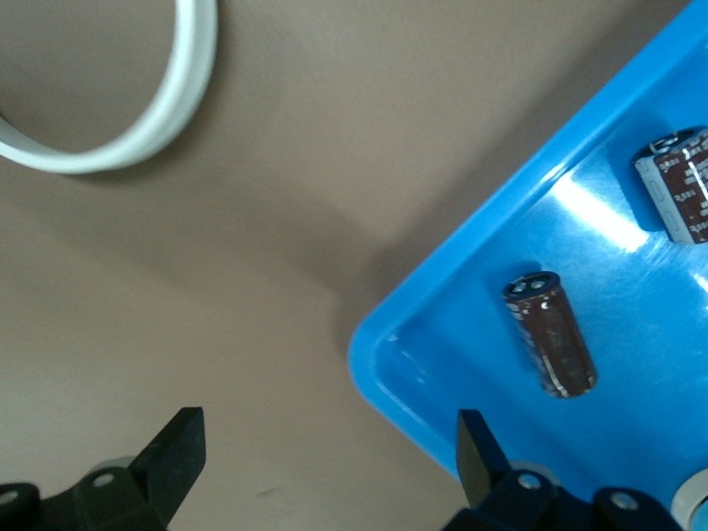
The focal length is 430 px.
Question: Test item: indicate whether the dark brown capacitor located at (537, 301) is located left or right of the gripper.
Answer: Right.

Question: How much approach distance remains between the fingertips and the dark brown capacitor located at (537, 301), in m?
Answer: Approximately 0.049 m.

